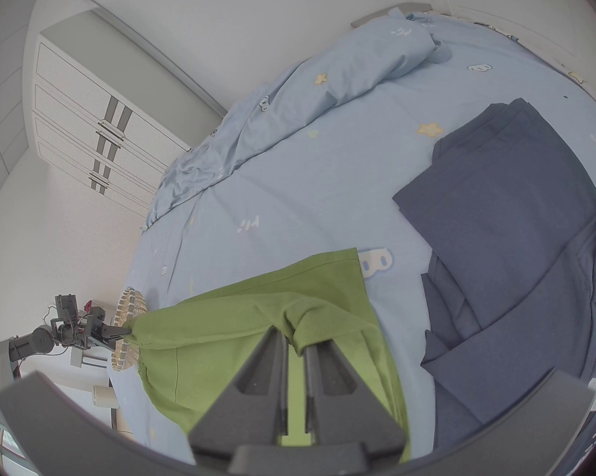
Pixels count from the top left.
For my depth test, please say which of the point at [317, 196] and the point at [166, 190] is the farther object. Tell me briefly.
The point at [166, 190], it's more distant.
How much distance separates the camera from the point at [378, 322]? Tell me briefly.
164 mm.
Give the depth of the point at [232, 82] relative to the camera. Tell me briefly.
About 1067 mm from the camera.
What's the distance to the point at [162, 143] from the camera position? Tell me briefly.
Depth: 999 mm.
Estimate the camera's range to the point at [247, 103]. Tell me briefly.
About 538 mm.
